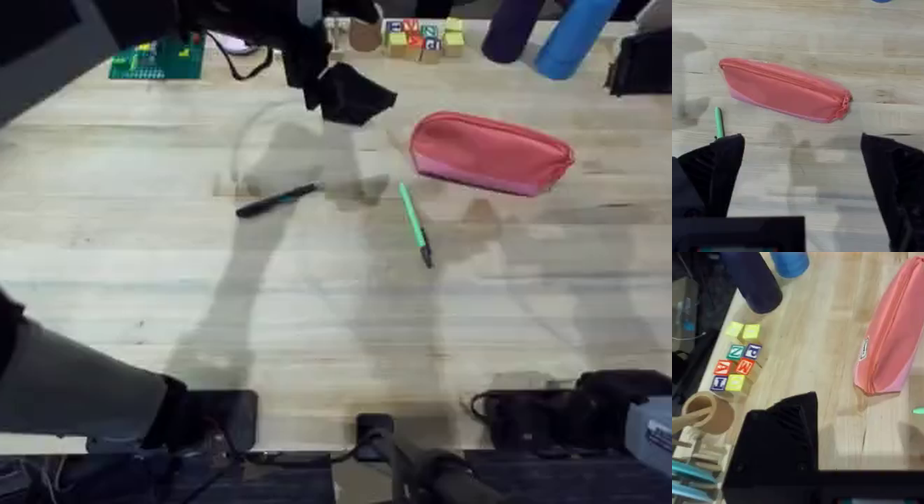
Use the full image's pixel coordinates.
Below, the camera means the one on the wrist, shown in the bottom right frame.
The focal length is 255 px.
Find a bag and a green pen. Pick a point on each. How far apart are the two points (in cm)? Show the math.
Bag: pixel (891, 329), depth ≈ 34.3 cm
Green pen: pixel (922, 411), depth ≈ 37.3 cm
Offset in the image plane ≈ 12.6 cm
Depth offset = 37.3 - 34.3 = 3.0 cm
Total distance = √(offset in the image plane² + depth offset²) = √(12.6² + 3.0²) = 13.0 cm
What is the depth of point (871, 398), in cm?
40.4
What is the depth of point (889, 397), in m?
0.397
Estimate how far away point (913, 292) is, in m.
0.370
